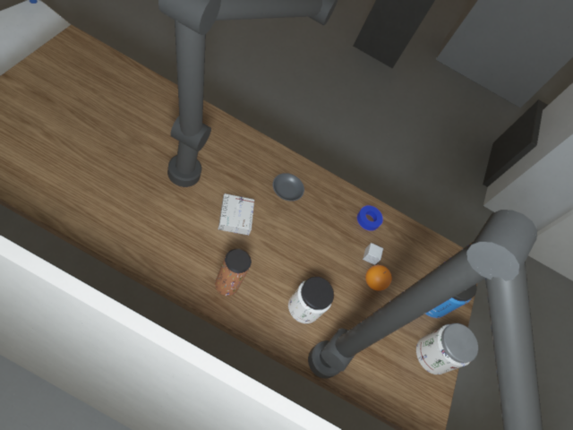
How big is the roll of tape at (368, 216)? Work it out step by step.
Actual size: about 6.2 cm
Edges: (361, 209), (378, 226)
Size in the image = sqrt((378 - 361)^2 + (226 - 209)^2) = 24 px
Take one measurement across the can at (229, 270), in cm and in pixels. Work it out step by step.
Actual size: about 4.7 cm
Edges: (221, 267), (243, 277)
Size in the image = sqrt((243 - 221)^2 + (277 - 267)^2) = 24 px
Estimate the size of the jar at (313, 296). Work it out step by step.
Actual size: about 11.0 cm
Edges: (293, 317), (328, 282)
Size in the image = sqrt((328 - 293)^2 + (317 - 282)^2) = 49 px
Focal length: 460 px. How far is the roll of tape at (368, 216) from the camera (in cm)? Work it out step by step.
Distance from the camera = focal length * actual size / size in the image = 460 * 6.2 / 24 = 118.8 cm
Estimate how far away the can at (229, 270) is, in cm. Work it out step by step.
Distance from the camera = focal length * actual size / size in the image = 460 * 4.7 / 24 = 90.1 cm
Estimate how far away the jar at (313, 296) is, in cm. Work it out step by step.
Distance from the camera = focal length * actual size / size in the image = 460 * 11.0 / 49 = 103.3 cm
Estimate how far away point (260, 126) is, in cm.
237.1
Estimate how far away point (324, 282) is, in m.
0.97
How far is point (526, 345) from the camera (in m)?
0.51
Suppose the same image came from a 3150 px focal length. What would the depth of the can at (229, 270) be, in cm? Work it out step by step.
Distance from the camera = focal length * actual size / size in the image = 3150 * 4.7 / 24 = 616.9 cm
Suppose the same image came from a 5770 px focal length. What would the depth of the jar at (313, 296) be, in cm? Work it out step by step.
Distance from the camera = focal length * actual size / size in the image = 5770 * 11.0 / 49 = 1295.3 cm
